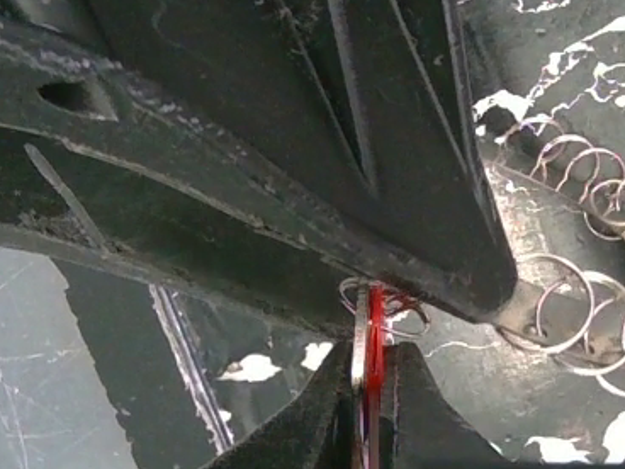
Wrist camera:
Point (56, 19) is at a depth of 3.2 inches.
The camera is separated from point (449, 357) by 11.8 inches.
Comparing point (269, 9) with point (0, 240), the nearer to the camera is point (269, 9).
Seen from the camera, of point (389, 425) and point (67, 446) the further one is point (67, 446).
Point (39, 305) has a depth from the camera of 15.2 inches.
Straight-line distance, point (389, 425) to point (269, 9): 2.4 inches.
